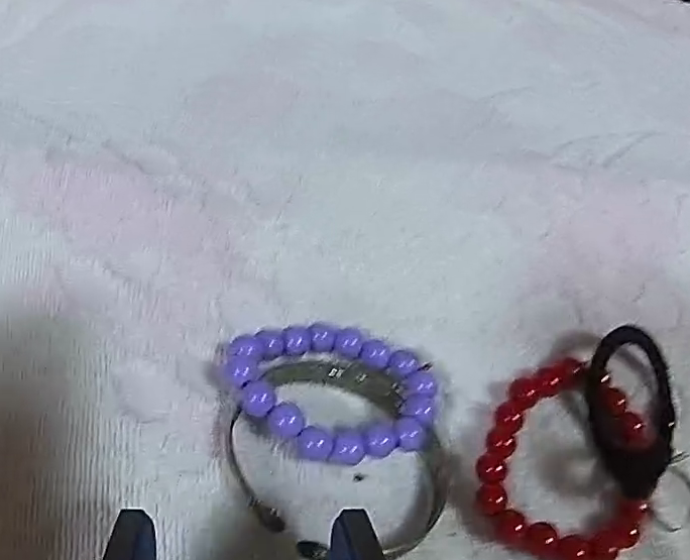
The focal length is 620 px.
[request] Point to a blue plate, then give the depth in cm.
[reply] I don't see a blue plate.
[request] Check whether the camera can see a white towel. Return a boolean.
[reply] true
